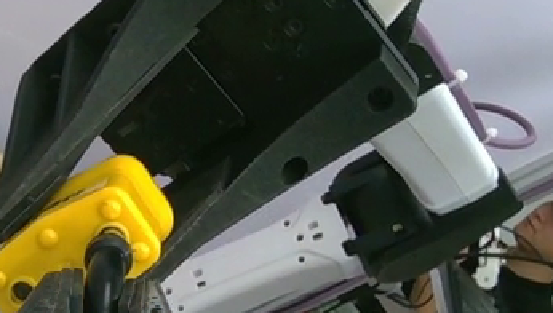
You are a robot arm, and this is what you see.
Which of the two, point column 529, row 18 or point column 99, row 91, is further from the camera?
[A] point column 99, row 91
[B] point column 529, row 18
[B]
Find the depth of point column 379, row 174.
[A] 2985 millimetres
[B] 590 millimetres
[C] 1013 millimetres
[D] 1738 millimetres
[B]
please estimate depth for point column 283, row 112
[A] 228 millimetres
[B] 345 millimetres
[C] 523 millimetres
[D] 150 millimetres
[A]
Checking: how far is point column 157, row 29 from point column 379, row 174?
[A] 412 millimetres
[B] 650 millimetres
[A]
need distance point column 160, row 88 to point column 529, row 18
[A] 654 millimetres
[B] 1090 millimetres
[A]
depth from camera for point column 157, row 29
[A] 93 millimetres
[B] 197 millimetres
[C] 64 millimetres
[D] 135 millimetres
[B]
Does point column 457, row 29 appear closer to the camera than point column 160, row 88 in this picture?
[A] Yes
[B] No
[B]
